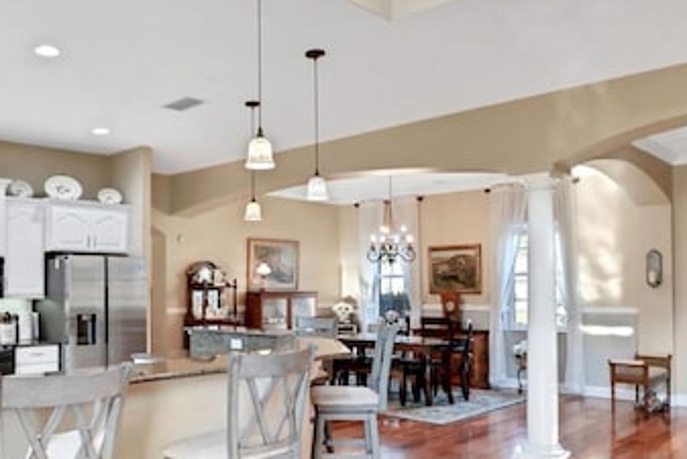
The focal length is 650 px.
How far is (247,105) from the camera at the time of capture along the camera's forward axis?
4928 mm

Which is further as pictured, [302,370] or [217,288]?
[217,288]

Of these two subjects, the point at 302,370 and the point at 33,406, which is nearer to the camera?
the point at 33,406

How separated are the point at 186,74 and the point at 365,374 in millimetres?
4656

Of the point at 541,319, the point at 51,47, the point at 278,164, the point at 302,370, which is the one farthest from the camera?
the point at 278,164

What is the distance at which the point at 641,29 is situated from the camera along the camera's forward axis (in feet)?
13.2

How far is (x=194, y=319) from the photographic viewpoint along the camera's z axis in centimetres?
820

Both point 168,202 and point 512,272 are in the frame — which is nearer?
point 168,202

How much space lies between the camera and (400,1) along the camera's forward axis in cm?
364

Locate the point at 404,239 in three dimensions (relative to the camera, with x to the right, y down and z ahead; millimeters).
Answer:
(869, 181, 10140)

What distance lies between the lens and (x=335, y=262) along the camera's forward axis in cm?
1105

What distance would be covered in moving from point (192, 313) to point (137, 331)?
226cm

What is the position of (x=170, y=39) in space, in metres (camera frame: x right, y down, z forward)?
(-0.99, -1.06, 3.61)

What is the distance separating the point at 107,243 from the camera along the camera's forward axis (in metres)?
6.08

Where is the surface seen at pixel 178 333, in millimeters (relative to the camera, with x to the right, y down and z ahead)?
(-2195, 1376, 8224)

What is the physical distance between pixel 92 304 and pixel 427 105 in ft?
11.1

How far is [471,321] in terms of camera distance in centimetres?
943

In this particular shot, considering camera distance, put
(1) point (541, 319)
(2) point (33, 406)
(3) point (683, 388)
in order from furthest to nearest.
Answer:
(3) point (683, 388), (1) point (541, 319), (2) point (33, 406)

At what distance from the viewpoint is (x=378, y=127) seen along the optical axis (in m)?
5.78

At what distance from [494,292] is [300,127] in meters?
4.65

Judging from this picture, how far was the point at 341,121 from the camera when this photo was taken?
5.52 meters

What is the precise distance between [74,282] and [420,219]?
5.93m

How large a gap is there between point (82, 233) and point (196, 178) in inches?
64.7
